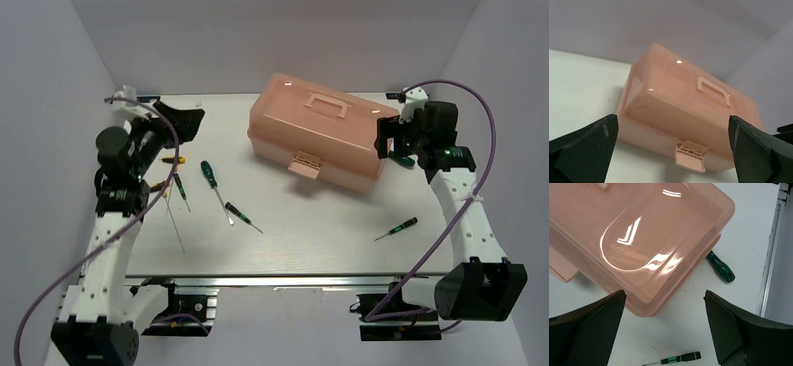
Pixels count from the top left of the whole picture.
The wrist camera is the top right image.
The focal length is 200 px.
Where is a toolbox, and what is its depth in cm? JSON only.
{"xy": [683, 110], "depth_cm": 44.6}
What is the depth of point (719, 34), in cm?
77.5
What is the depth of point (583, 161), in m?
0.099
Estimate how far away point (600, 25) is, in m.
0.571
